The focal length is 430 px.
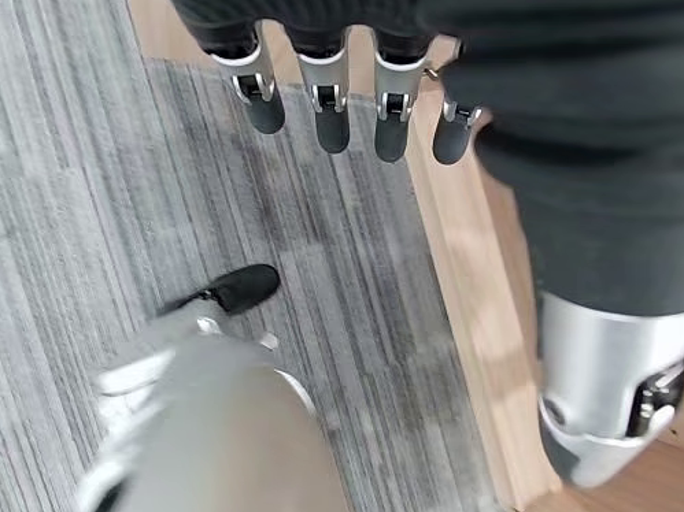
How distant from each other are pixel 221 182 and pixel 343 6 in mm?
643

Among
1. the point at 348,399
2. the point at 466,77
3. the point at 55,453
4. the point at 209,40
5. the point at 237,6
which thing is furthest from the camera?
the point at 348,399

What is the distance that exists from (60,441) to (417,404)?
0.548 meters

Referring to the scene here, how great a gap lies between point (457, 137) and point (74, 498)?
0.709 metres

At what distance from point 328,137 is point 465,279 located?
631 mm

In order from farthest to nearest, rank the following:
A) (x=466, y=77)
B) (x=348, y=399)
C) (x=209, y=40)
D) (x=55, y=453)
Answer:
(x=348, y=399) → (x=55, y=453) → (x=209, y=40) → (x=466, y=77)

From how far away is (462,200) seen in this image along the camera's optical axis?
2.519ft

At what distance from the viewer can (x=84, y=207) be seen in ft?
2.047

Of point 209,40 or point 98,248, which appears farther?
point 98,248

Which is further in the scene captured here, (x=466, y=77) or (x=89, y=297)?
(x=89, y=297)

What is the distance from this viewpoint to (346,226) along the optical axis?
75.0cm

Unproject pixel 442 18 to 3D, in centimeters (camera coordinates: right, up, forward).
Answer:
(1.4, 3.2, 5.8)

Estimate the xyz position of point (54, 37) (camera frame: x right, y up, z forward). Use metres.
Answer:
(-0.402, 0.307, 0.621)

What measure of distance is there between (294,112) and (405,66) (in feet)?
2.067

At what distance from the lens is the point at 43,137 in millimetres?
612

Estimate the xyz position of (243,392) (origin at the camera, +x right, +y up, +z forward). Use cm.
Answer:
(-4.1, -5.7, 18.1)

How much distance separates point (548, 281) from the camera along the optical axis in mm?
68

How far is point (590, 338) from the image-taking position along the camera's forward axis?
67mm

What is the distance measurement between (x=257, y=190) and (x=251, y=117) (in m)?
0.541

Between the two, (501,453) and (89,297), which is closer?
(89,297)

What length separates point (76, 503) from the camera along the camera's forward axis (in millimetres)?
601

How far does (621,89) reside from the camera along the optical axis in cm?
4.6

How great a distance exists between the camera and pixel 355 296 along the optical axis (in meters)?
0.750
